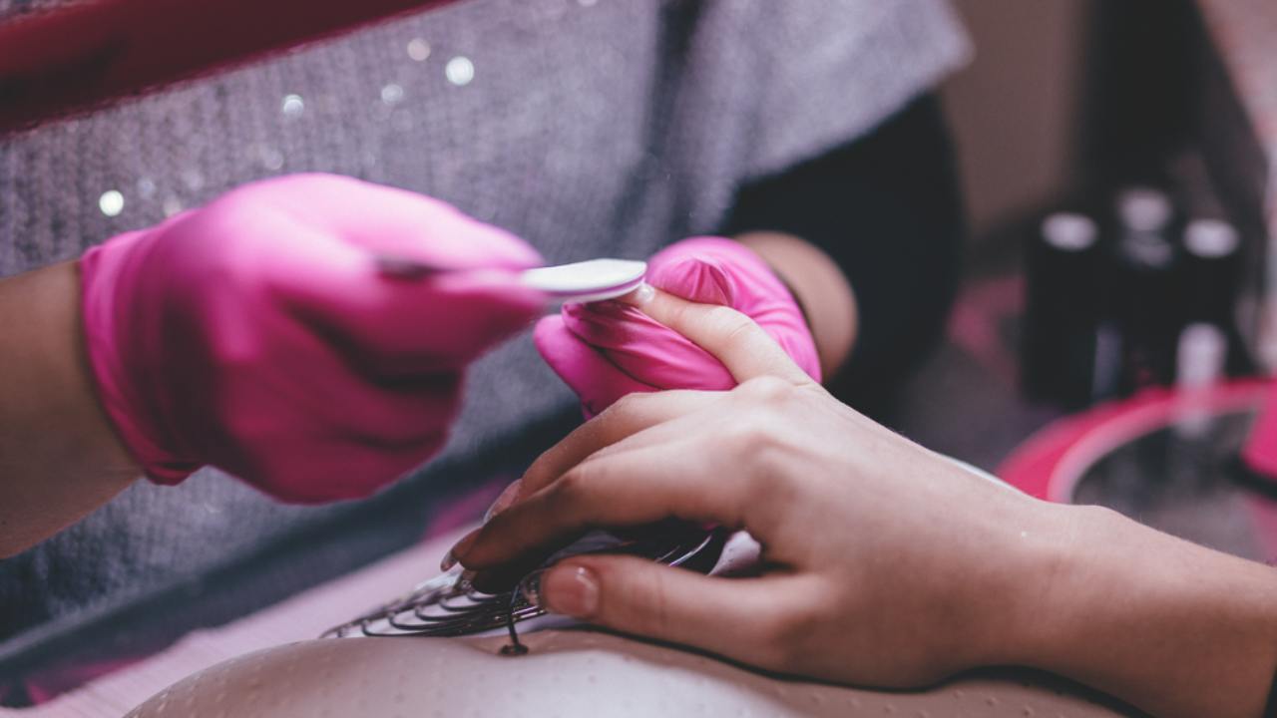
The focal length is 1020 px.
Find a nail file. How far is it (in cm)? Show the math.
Location: (551, 276)
Opposite edges: (377, 263), (639, 281)
Apparent size = sqrt((639 - 377)**2 + (281 - 263)**2) = 263 px
Physical size ~ 8.1 cm
Depth = focal length * physical size / apparent size = 1020 * 8.1 / 263 = 31.4 cm
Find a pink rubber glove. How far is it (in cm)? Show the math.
Location: (299, 332)
Opposite edges: (92, 367), (541, 294)
Apparent size = sqrt((541 - 92)**2 + (367 - 294)**2) = 455 px
Physical size ~ 12.1 cm
Depth = focal length * physical size / apparent size = 1020 * 12.1 / 455 = 27.1 cm
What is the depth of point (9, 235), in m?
0.411
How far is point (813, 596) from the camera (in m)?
0.313
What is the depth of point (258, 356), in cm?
26.1
